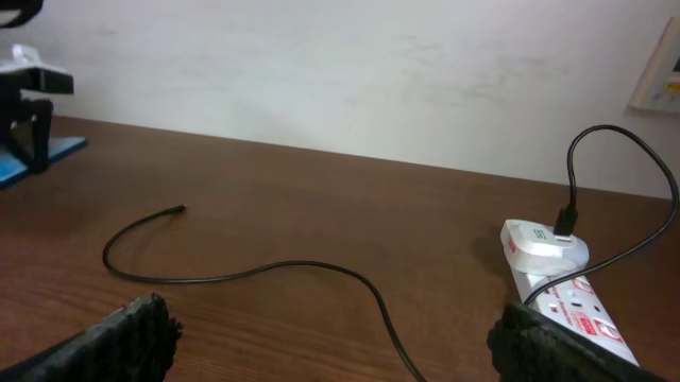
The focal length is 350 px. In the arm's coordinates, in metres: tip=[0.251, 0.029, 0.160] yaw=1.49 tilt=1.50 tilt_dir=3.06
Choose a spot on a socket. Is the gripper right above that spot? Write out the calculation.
Socket: pixel (568, 302)
Spot straight below the gripper: below the image
Error right in the image ≈ 0.217 m
Error up in the image ≈ 0.158 m
Image right, in the arm's axes = (cos(yaw), sin(yaw)) = (cos(1.49), sin(1.49)) = (0.081, 0.997)
Image up, in the arm's axes = (-sin(yaw), cos(yaw)) = (-0.997, 0.081)
Move = error right × image right + error up × image up = 0.217 × (0.081, 0.997) + 0.158 × (-0.997, 0.081) = (-0.140, 0.229) m
New position = tip + move = (0.251, 0.029) + (-0.140, 0.229) = (0.111, 0.258) m
Distance to move = √((-0.140)² + 0.229²) = 0.268 m
Lined up (within 0.02 m)? 0.268 ≥ 0.02, so no
